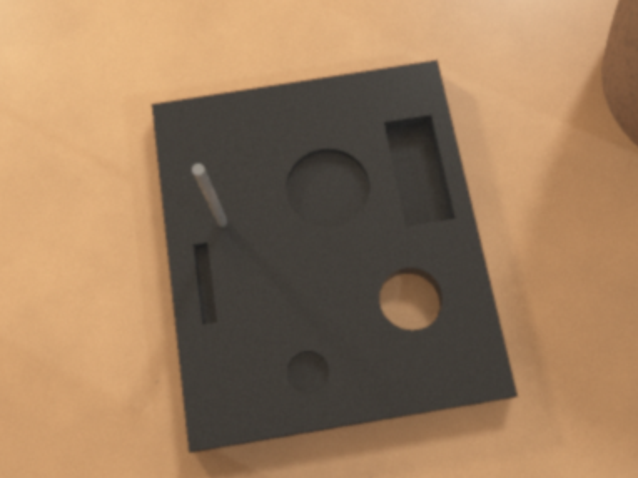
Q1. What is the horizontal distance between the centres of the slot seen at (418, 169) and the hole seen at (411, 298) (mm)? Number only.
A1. 59

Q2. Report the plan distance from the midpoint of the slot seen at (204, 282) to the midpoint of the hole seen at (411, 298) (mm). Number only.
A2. 89

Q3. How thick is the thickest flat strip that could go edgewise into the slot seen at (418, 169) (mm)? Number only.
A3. 22

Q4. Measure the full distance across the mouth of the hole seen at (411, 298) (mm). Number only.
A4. 27

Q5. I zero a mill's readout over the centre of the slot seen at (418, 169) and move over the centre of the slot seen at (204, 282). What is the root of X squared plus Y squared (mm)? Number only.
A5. 107

